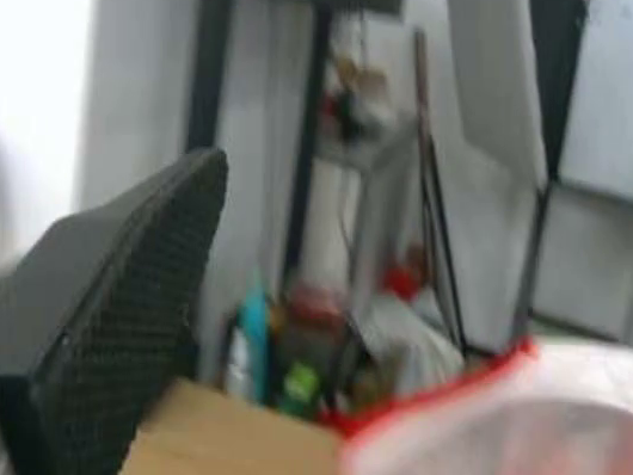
### What is the depth value of pixel (320, 39)? Measure in meters. Just the number.
1.38

### Is pixel (329, 334) farther from the camera than pixel (538, 130)?
no

### what's the real distance pixel (295, 99) to pixel (538, 130)
Measure in meters. Just the number.
0.72

### Does pixel (12, 162) appear deeper in the image than pixel (436, 196)?
no

### What's the camera's distance to pixel (295, 99)? Measure in meters. Just the number.
1.38

### So how far away from us is pixel (288, 287) in this picture? Measure in meters. Just the number.
1.37

